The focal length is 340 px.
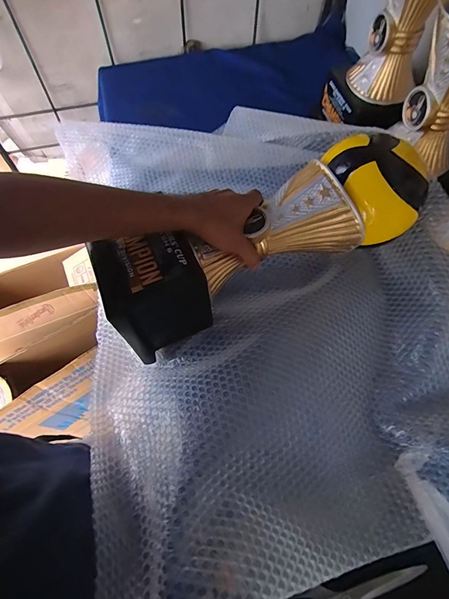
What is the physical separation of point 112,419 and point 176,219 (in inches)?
12.07

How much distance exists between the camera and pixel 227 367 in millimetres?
482

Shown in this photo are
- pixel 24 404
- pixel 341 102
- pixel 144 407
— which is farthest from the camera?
pixel 24 404

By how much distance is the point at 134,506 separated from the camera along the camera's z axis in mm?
417

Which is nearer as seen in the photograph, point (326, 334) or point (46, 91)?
point (326, 334)

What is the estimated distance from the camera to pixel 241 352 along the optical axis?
49.5cm

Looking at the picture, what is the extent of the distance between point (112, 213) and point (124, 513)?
0.357 meters

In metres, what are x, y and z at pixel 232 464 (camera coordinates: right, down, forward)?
(0.010, 0.199, 0.411)

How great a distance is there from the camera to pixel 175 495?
382mm

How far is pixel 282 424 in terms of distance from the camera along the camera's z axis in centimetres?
44.9

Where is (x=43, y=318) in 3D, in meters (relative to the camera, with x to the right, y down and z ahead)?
(-0.558, 0.060, 1.050)

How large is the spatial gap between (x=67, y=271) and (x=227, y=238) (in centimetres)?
94.2

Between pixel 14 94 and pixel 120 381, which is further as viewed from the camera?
pixel 14 94

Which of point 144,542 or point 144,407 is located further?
point 144,407

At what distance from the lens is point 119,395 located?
0.520 m

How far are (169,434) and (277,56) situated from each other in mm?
1094

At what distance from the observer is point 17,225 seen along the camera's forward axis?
0.328 m

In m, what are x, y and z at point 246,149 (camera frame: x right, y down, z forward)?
(0.050, -0.334, 0.752)

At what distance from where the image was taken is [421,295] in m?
0.572

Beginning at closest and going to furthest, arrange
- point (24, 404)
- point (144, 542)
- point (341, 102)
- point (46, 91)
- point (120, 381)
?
point (144, 542) → point (120, 381) → point (341, 102) → point (24, 404) → point (46, 91)

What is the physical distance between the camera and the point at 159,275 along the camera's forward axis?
16.51 inches

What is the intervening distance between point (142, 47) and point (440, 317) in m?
1.039

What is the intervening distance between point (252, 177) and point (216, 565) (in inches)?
26.54
